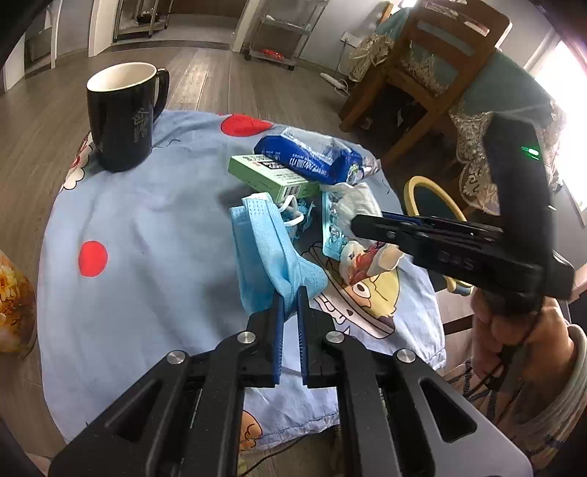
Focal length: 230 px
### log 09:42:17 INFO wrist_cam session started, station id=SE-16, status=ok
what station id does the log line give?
the station id is SE-16.

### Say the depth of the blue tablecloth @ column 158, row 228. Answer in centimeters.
19.7

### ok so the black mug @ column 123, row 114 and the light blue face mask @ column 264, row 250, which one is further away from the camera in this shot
black mug

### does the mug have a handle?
yes, it does

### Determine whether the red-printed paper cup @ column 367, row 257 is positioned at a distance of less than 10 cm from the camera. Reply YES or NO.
NO.

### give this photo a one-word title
tabletop

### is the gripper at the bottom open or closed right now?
it's nearly closed, with the tips close together at the light blue mask.

